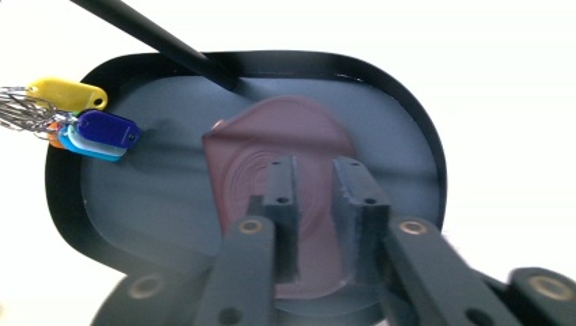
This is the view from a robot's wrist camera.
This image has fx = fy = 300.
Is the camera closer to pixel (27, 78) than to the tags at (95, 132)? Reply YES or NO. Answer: NO
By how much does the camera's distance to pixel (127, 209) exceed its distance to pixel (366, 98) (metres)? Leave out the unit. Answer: 0.063
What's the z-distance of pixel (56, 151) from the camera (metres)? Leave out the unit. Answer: 0.249
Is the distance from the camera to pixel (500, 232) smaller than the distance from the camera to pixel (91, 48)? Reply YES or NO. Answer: YES
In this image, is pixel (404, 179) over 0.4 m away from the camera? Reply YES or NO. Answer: NO
